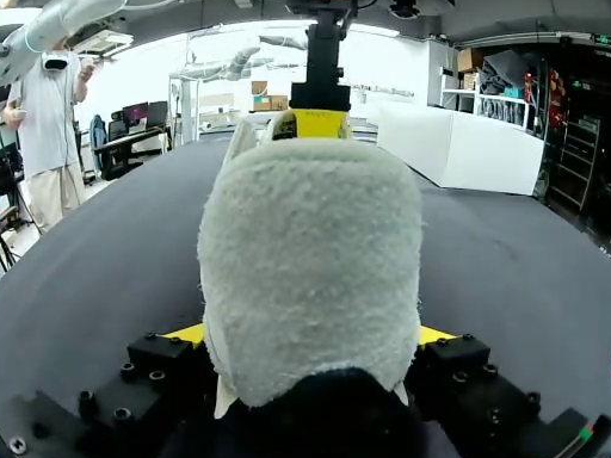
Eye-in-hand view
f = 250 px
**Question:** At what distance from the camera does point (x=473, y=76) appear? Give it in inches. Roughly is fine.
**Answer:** 118

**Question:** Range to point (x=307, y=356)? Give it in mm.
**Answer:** 59

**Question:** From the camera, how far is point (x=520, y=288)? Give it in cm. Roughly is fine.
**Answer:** 17

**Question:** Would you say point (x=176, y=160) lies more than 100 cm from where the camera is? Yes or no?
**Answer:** no

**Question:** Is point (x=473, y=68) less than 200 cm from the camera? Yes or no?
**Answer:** no

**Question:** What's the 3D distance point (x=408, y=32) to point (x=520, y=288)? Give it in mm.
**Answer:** 5339

